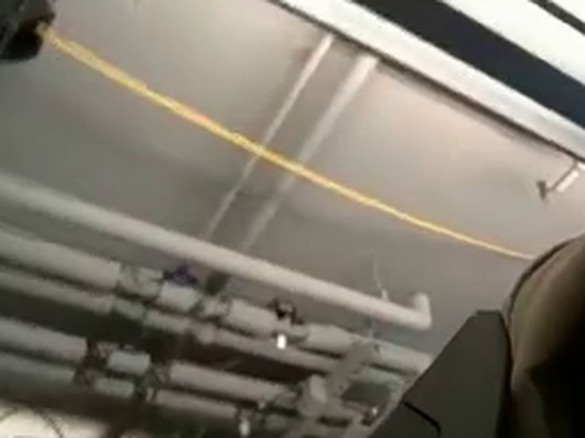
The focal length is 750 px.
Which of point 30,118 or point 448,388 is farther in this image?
point 30,118

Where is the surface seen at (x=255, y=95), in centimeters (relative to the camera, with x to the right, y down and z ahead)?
(-7.4, -28.1, 174.4)

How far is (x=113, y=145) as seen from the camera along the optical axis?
6.120 ft

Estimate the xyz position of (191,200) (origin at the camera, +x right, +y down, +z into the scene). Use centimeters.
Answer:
(-24.1, -4.6, 196.9)

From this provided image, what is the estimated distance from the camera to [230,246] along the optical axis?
206.5 centimetres

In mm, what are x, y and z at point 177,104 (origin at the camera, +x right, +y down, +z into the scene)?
(-247, -259, 1770)

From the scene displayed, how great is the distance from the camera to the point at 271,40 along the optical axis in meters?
1.648

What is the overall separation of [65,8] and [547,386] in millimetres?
1686

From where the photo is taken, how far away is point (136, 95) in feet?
5.787

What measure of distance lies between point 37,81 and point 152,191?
1.194 ft

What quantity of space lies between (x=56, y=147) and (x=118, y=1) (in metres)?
0.433

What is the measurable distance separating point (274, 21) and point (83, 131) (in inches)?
21.11

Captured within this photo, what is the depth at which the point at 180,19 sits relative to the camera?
163.2 centimetres

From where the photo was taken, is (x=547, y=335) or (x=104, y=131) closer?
(x=547, y=335)

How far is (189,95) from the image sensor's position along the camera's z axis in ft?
5.763

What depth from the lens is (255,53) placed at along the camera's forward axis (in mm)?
1673

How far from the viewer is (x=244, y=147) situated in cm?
184.1

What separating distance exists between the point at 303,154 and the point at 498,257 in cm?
63.6

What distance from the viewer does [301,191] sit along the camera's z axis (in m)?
1.925

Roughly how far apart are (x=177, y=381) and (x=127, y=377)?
0.491 ft
